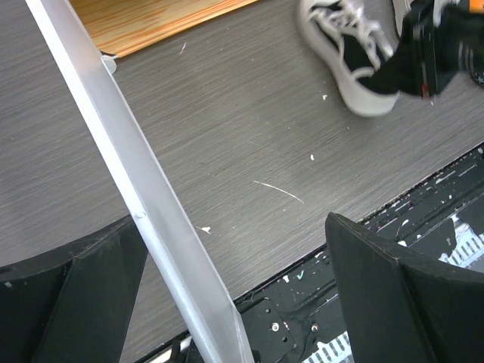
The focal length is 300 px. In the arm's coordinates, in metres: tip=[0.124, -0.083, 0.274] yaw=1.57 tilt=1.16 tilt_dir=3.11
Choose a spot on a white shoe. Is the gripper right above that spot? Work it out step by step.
White shoe: at (352, 44)
Spot straight below the gripper: (223, 247)
Error right in the picture: about 0.174 m
Error up in the picture: about 0.282 m
Picture right, in the arm's axes = (cos(yaw), sin(yaw)) = (cos(1.57), sin(1.57)) = (0.001, 1.000)
Picture up, in the arm's axes = (-sin(yaw), cos(yaw)) = (-1.000, 0.001)
Move = error right * picture right + error up * picture up = 0.174 * (0.001, 1.000) + 0.282 * (-1.000, 0.001) = (-0.282, 0.174) m
New position = tip + move = (0.124, -0.083) + (-0.282, 0.174) = (-0.158, 0.091) m
Length of the move = sqrt((-0.282)^2 + 0.174^2) = 0.331 m
Lined up (within 0.02 m)? 0.331 >= 0.02, so no
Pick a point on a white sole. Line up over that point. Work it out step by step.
White sole: at (364, 102)
Spot straight below the gripper: (223, 247)
Error right in the picture: about 0.199 m
Error up in the picture: about 0.209 m
Picture right, in the arm's axes = (cos(yaw), sin(yaw)) = (cos(1.57), sin(1.57)) = (0.001, 1.000)
Picture up, in the arm's axes = (-sin(yaw), cos(yaw)) = (-1.000, 0.001)
Move = error right * picture right + error up * picture up = 0.199 * (0.001, 1.000) + 0.209 * (-1.000, 0.001) = (-0.209, 0.199) m
New position = tip + move = (0.124, -0.083) + (-0.209, 0.199) = (-0.085, 0.116) m
Length of the move = sqrt((-0.209)^2 + 0.199^2) = 0.289 m
Lined up before the move (within 0.02 m)? 0.289 >= 0.02, so no
